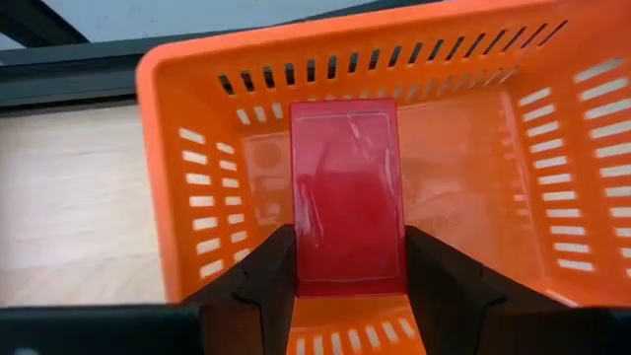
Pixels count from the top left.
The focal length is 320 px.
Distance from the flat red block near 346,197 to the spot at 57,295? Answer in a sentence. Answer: The distance is about 136 millimeters.
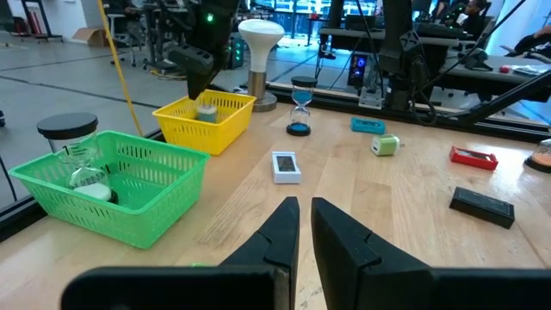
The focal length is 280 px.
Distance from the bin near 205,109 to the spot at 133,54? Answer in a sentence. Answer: The distance is about 4455 millimeters.
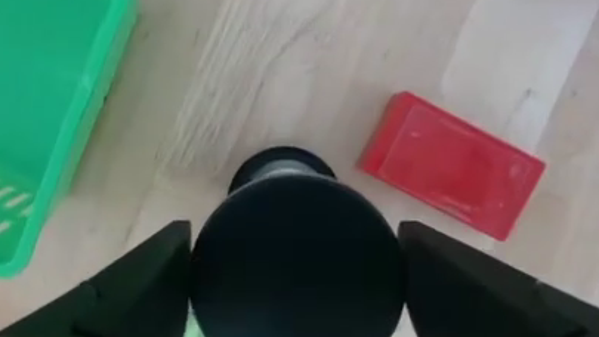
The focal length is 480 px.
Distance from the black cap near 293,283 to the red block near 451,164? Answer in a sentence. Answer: The distance is about 109 millimeters.
